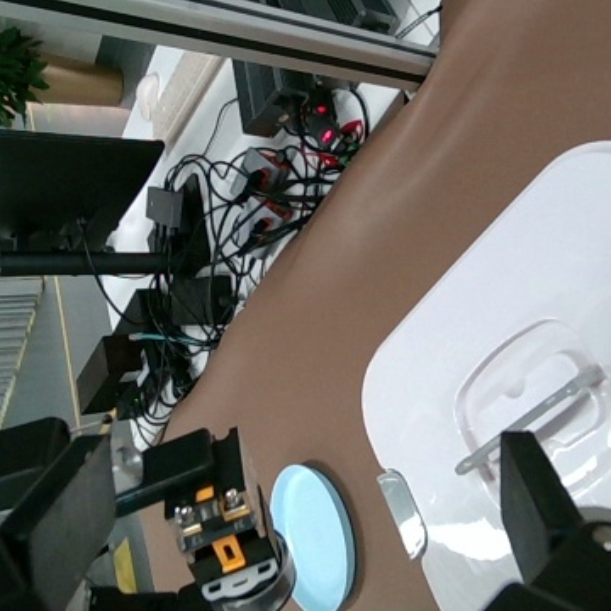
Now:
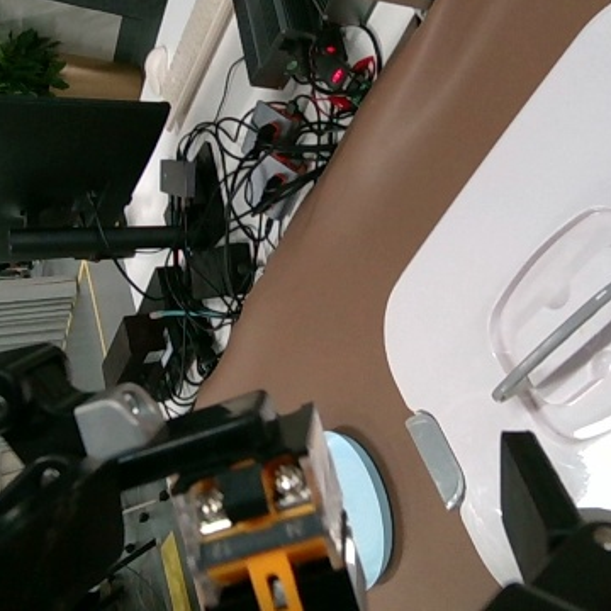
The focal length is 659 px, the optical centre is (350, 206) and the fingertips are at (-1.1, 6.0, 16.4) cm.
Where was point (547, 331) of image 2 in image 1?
[506, 419]
